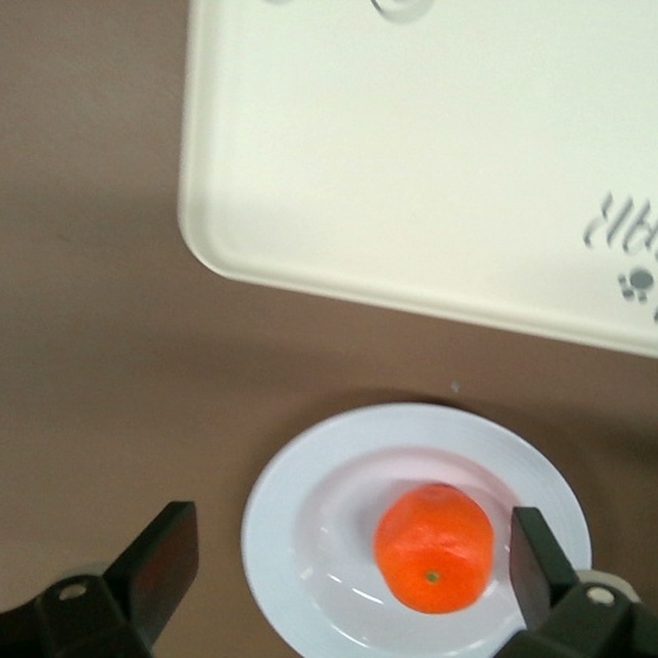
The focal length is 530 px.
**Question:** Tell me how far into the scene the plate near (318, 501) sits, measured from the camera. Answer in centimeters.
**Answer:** 34.6

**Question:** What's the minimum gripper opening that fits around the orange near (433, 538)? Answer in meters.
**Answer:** 0.071

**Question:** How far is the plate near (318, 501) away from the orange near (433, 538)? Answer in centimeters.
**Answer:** 8.4

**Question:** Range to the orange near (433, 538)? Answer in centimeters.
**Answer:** 30.3

